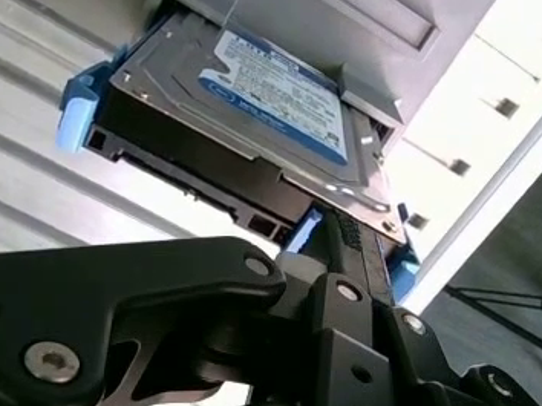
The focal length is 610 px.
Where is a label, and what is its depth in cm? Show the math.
Pixel: (274, 88)
Edges: (217, 55), (342, 127)
Size in pixels = √((342 - 217)² + (127 - 55)²) = 144 px
Real size ≈ 5.6 cm
Distance from the camera = focal length · real size / size in pixels = 610 · 5.6 / 144 = 23.7 cm
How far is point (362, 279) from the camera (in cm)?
13.3
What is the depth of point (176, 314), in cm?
10.0
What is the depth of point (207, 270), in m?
0.105
